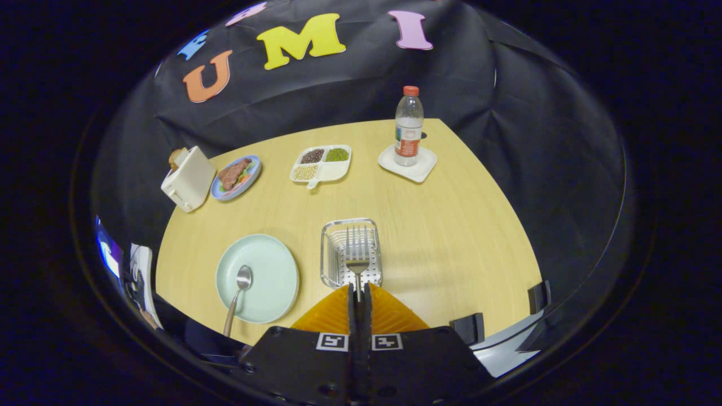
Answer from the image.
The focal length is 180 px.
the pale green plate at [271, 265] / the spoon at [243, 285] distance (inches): 3.2
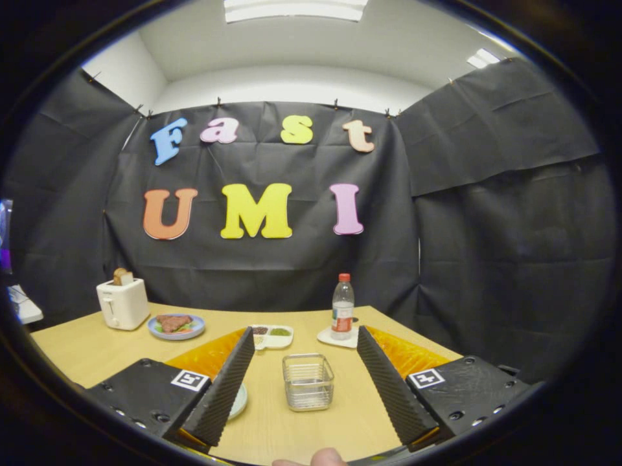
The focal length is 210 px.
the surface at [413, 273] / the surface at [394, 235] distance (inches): 10.3
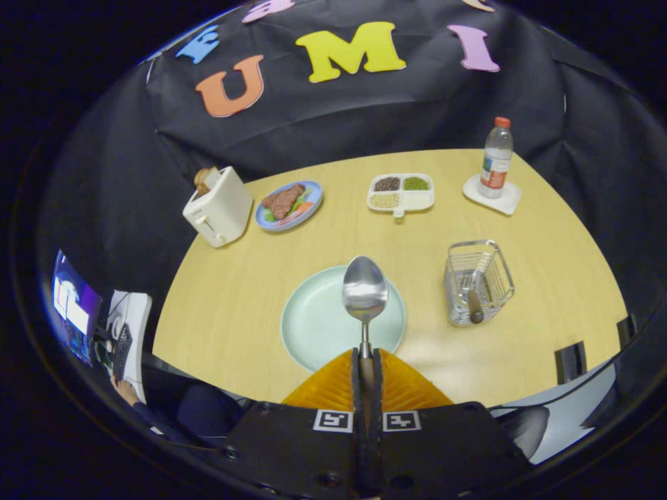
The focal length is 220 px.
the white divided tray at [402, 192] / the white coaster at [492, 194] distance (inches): 8.5
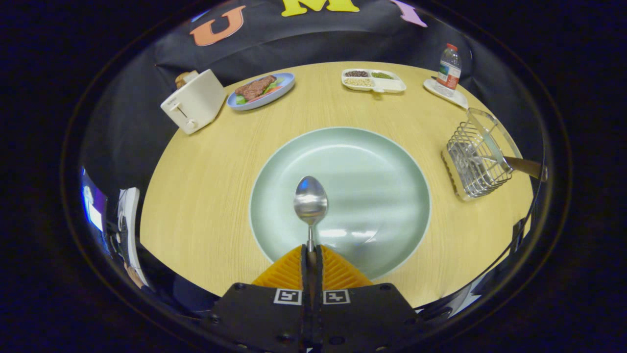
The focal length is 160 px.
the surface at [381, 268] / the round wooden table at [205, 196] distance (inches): 10.9
